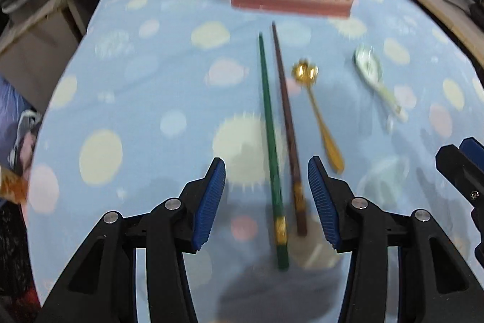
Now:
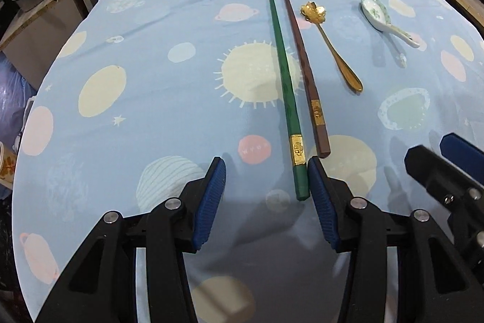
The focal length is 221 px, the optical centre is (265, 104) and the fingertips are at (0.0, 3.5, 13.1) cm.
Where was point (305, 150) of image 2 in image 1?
[287, 231]
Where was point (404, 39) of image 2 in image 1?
[393, 110]
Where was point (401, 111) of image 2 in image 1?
[379, 185]
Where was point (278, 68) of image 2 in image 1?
[266, 147]
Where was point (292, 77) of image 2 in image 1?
[279, 157]
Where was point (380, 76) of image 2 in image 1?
[364, 148]
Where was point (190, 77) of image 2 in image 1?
[183, 155]
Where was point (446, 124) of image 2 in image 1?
[421, 191]
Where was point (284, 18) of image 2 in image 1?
[275, 81]
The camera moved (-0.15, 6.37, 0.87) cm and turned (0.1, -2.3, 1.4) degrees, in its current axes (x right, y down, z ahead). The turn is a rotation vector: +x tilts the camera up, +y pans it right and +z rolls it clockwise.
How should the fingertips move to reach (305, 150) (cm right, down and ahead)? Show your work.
In image 1: (287, 231)
Lens distortion: too large to triangulate
Depth by eye ≈ 13.4 cm
Right of the camera = (x - centre x) * depth / focal length = (305 - 265) * 13.4 / 221 = 2.4 cm
Down from the camera = (y - centre y) * depth / focal length = (150 - 104) * 13.4 / 221 = 2.8 cm
From the fingertips = (right, down, depth) - fingertips = (2.4, 2.8, 13.4) - (0.0, 3.5, 13.1) = (2.4, -0.7, 0.3) cm
If I closed now, would that point be between the fingertips? maybe
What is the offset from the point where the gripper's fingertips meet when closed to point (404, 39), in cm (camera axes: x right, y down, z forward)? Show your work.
In image 1: (393, 110)
Lens distortion: too large to triangulate
Depth by eye ≈ 17.2 cm
Right of the camera ≈ 13.0 cm
Down from the camera ≈ -6.1 cm
From the fingertips = (right, down, depth) - fingertips = (13.0, -6.1, 17.2) - (0.0, 3.5, 13.1) = (13.0, -9.6, 4.1) cm
If I closed now, would that point be between the fingertips? no
